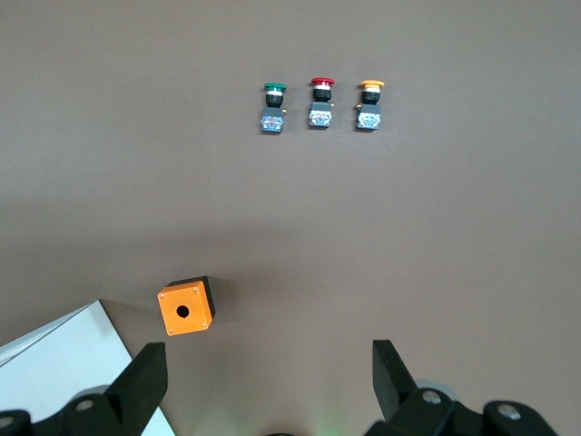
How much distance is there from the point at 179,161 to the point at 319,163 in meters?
0.247

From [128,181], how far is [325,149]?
1.165 feet

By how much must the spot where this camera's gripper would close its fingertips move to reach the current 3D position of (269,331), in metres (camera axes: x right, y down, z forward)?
(-0.034, 0.154, 0.503)

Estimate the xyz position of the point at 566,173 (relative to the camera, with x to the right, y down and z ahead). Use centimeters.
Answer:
(48.6, -8.2, 61.6)

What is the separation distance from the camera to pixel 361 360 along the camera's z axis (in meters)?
0.674

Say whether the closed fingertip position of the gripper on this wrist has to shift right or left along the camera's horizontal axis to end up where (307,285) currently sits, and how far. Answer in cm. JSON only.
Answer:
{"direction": "right", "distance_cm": 3.8}

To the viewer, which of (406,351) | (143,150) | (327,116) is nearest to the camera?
(327,116)

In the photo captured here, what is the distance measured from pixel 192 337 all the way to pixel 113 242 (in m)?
0.230

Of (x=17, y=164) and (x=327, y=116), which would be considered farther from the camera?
(x=17, y=164)

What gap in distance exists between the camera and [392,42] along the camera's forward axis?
1.920 feet

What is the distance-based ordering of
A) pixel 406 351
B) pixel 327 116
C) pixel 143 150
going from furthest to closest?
pixel 406 351 > pixel 143 150 > pixel 327 116

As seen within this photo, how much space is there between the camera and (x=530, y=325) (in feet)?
2.165

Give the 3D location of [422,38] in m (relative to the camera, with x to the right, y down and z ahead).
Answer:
(0.218, -0.303, 0.584)

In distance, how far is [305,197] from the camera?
0.627 metres

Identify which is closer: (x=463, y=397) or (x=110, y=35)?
(x=110, y=35)

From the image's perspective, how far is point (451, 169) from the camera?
61.7 cm

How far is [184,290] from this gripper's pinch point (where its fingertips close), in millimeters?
462

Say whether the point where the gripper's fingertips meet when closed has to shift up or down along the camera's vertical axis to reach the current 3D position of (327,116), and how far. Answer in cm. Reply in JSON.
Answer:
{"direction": "up", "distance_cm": 22.9}

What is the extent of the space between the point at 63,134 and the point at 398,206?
23.89 inches

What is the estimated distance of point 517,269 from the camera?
644 mm

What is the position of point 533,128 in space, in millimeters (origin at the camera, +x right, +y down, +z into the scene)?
(418, -158, 605)

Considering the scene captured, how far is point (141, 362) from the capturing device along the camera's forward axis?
5.04 inches

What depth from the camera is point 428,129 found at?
1.991 feet

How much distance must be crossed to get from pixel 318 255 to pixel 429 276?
21.1 centimetres

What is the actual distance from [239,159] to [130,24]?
11.29 inches

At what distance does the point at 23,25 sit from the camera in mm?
586

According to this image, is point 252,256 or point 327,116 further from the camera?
point 252,256
